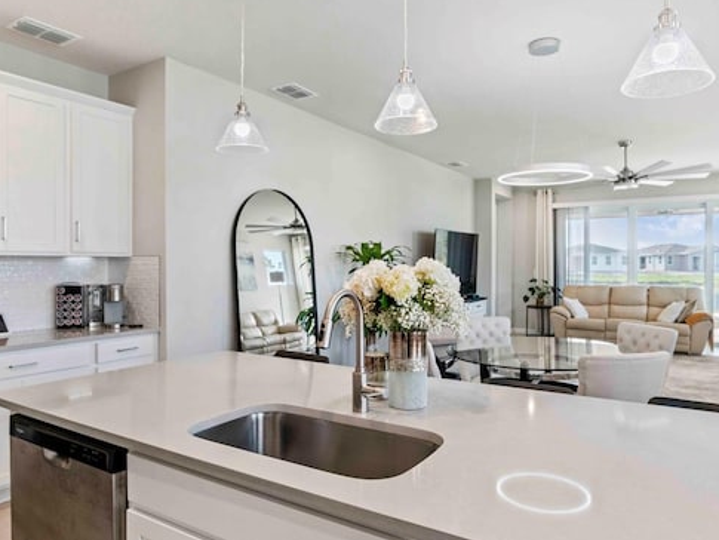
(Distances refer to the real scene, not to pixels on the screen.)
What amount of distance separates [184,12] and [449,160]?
481 centimetres

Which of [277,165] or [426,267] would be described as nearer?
[426,267]

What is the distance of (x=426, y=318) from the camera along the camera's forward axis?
154cm

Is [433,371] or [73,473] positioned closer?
[73,473]

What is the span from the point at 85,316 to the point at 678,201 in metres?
8.98

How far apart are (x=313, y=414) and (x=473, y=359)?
2311mm

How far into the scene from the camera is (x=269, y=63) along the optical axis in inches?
149

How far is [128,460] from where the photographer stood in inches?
55.8

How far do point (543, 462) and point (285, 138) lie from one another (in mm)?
4074

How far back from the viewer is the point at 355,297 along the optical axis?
159 cm

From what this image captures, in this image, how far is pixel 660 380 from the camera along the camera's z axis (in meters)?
3.01

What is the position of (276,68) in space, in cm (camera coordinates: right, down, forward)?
(-62, -150, 389)

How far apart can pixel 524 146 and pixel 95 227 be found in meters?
4.90

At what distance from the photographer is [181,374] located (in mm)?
2152

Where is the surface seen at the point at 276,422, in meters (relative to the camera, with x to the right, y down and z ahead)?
(-0.27, 0.50, 1.72)

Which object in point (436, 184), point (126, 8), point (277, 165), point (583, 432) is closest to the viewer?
point (583, 432)

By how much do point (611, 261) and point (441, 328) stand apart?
9.04 m

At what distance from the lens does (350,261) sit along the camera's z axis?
218 inches

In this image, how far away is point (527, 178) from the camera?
4736 mm

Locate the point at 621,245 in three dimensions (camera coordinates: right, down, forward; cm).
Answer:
(478, -44, 940)

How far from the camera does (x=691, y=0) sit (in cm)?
288

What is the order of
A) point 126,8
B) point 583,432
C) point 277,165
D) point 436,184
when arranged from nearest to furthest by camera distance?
point 583,432 < point 126,8 < point 277,165 < point 436,184

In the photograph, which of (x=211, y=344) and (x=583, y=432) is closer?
(x=583, y=432)
